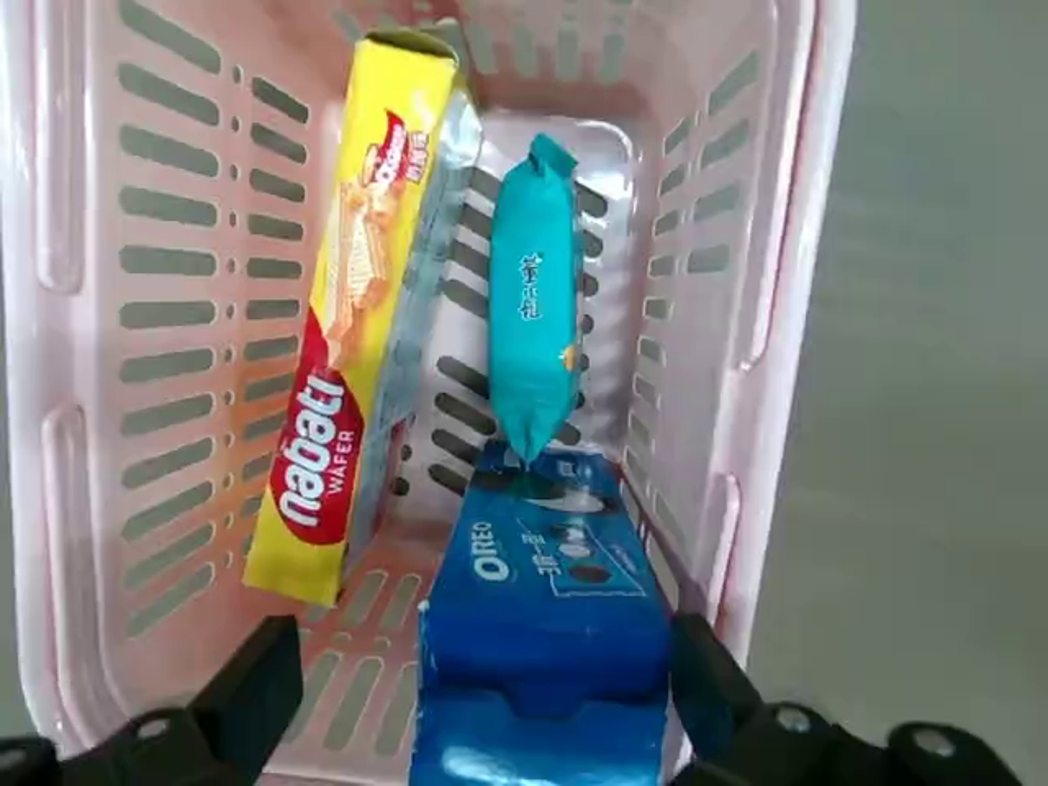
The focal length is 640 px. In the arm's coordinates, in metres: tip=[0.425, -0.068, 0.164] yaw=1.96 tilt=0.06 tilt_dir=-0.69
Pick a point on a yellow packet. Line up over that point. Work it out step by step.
Yellow packet: at (362, 383)
Going straight down, the gripper lands at: (491, 617)
Offset right in the image ≈ -0.050 m
Offset up in the image ≈ 0.050 m
Image right, in the arm's axes = (cos(yaw), sin(yaw)) = (cos(1.96), sin(1.96)) = (-0.379, 0.925)
Image up, in the arm's axes = (-sin(yaw), cos(yaw)) = (-0.925, -0.379)
Move = offset right * image right + offset up * image up = -0.050 * (-0.379, 0.925) + 0.050 * (-0.925, -0.379) = (-0.027, -0.065) m
Target = tip + move = (0.425, -0.068) + (-0.027, -0.065) = (0.398, -0.133) m
Length of the move = sqrt((-0.027)^2 + (-0.065)^2) = 0.070 m
Already lined up (within 0.02 m)? 0.070 >= 0.02, so no
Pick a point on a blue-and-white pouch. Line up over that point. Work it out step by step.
Blue-and-white pouch: at (549, 613)
Going straight down, the gripper lands at: (491, 617)
Offset right in the image ≈ 0.015 m
Offset up in the image ≈ 0.006 m
Image right, in the arm's axes = (cos(yaw), sin(yaw)) = (cos(1.96), sin(1.96)) = (-0.379, 0.925)
Image up, in the arm's axes = (-sin(yaw), cos(yaw)) = (-0.925, -0.379)
Move = offset right * image right + offset up * image up = 0.015 * (-0.379, 0.925) + 0.006 * (-0.925, -0.379) = (-0.011, 0.012) m
Target = tip + move = (0.425, -0.068) + (-0.011, 0.012) = (0.414, -0.056) m
Length of the move = sqrt((-0.011)^2 + 0.012^2) = 0.016 m
Already lined up (within 0.02 m)? 0.016 < 0.02, so yes
